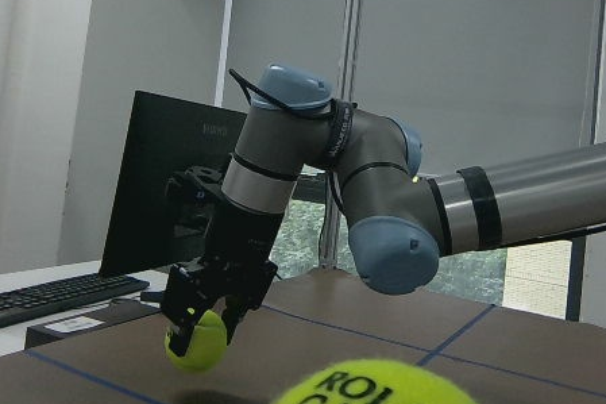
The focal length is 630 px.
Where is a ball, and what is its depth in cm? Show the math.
Pixel: (207, 346)
Edge pixels: (170, 359), (225, 331)
Size in pixels = √((225 − 170)² + (359 − 331)²) = 62 px
True size ≈ 6.4 cm
Distance from the camera = focal length × true size / size in pixels = 630 × 6.4 / 62 = 65.0 cm
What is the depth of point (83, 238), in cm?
244.3
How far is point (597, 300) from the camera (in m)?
2.341
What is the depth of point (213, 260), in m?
0.655
